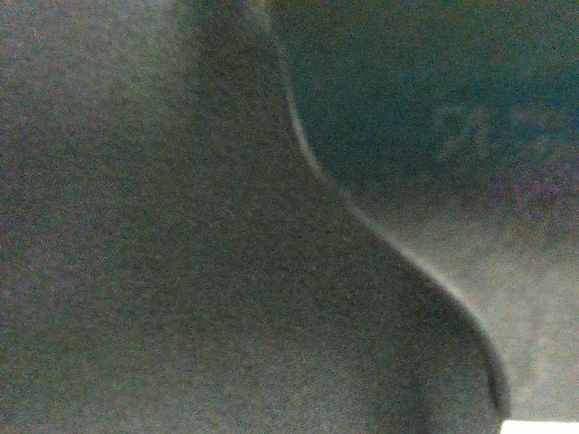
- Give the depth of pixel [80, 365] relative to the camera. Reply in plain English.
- The distance from the camera to pixel [80, 365] is 11.0 cm.
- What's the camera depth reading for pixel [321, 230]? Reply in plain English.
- In this image, the depth of pixel [321, 230] is roughly 10.9 cm.
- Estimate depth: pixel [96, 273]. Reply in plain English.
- Seen from the camera, pixel [96, 273] lies at a depth of 11.0 cm.
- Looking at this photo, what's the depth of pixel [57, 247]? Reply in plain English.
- Judging by eye, pixel [57, 247] is 11.0 cm from the camera.
